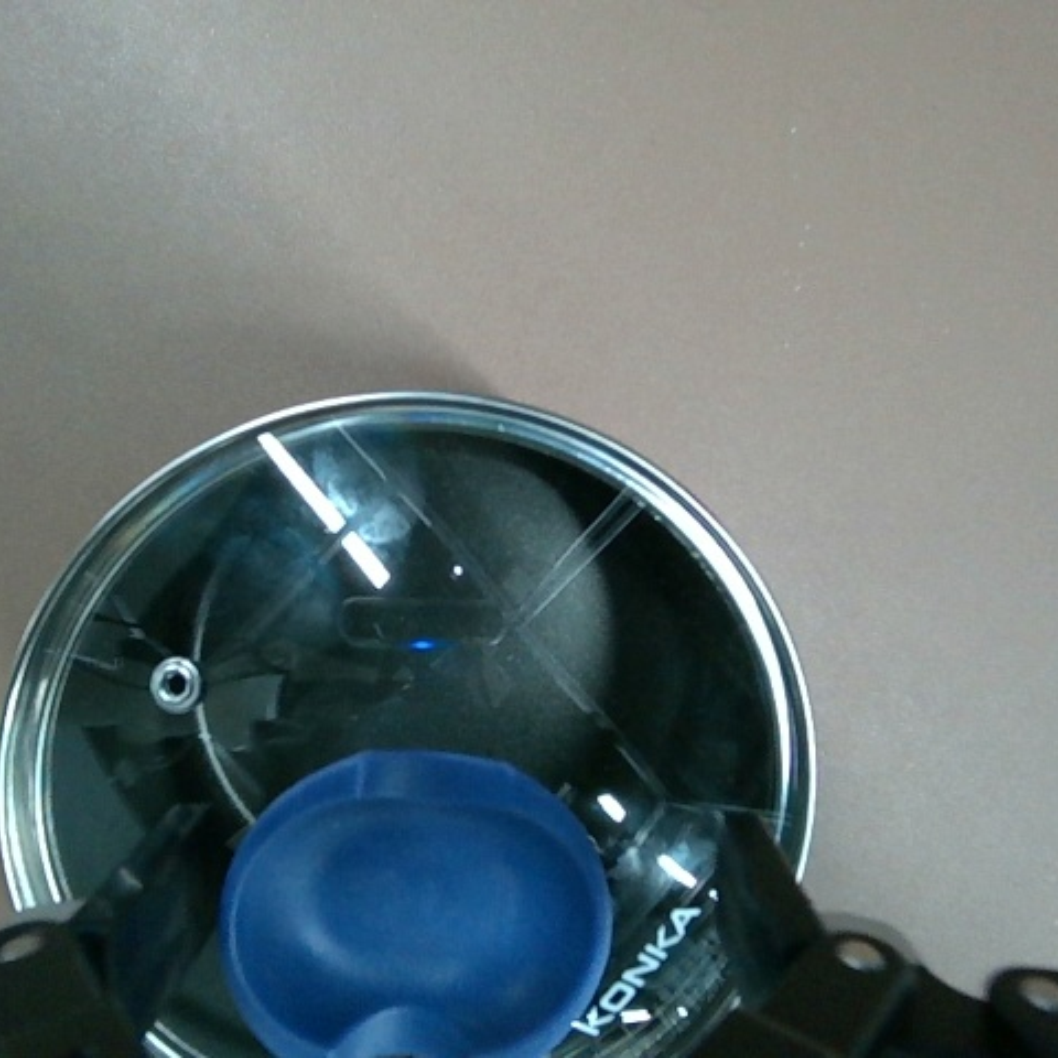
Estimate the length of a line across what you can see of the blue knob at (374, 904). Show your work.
Physical size ≈ 6.2 cm
Edges: (221, 904), (611, 904)
Apparent size = 611 - 221 = 390 px
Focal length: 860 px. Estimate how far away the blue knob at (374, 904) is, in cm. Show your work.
Depth = focal length · physical size / apparent size = 860 · 6.2 / 390 = 13.7 cm
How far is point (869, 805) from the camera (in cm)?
28.0
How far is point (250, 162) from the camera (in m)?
0.24
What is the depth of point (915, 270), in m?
0.26
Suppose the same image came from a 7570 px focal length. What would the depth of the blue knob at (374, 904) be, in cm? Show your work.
Depth = focal length · physical size / apparent size = 7570 · 6.2 / 390 = 120.3 cm
